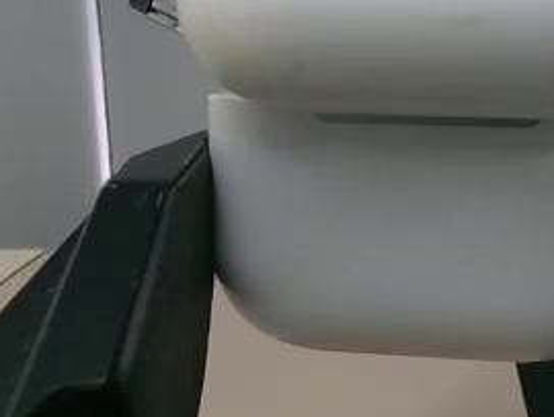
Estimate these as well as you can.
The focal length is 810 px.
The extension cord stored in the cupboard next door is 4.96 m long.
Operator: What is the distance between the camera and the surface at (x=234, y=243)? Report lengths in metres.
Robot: ~0.094 meters
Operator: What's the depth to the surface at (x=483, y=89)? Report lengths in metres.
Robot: ~0.072 meters
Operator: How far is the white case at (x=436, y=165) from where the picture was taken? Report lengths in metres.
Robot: ~0.086 meters
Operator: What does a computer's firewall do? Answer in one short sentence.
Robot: It filters network traffic to block unwanted connections.
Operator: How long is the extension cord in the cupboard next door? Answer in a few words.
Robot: 4.96 m
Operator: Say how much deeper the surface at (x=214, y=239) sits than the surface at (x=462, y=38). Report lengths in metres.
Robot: ~0.027 meters
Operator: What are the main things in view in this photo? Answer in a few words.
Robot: A rounded white case, black gripper fingers, a grey background and a beige surface
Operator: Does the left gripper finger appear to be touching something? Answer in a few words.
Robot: Yes, it does
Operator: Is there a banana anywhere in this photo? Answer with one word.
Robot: No
